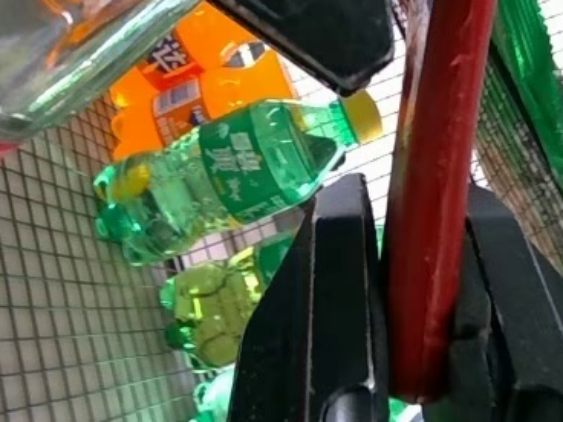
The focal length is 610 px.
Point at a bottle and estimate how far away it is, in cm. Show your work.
Pixel: (251, 164)
Opposite edges: (96, 226), (377, 113)
Span in pixels = √((377 - 96)² + (226 - 113)²) = 303 px
Actual span ≈ 16.1 cm
Depth = focal length × actual span / span in pixels = 610 × 16.1 / 303 = 32.4 cm
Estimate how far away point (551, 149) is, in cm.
19.0
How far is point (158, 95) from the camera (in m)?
0.38
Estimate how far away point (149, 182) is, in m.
0.32
